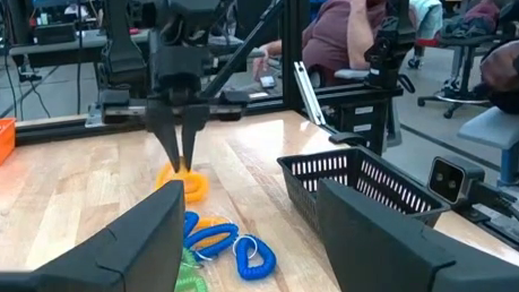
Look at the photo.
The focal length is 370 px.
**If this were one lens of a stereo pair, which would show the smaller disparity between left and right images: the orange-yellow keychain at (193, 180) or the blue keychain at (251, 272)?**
the orange-yellow keychain

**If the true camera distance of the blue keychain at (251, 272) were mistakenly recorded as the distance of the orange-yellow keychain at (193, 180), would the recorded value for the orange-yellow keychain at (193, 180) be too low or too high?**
too low

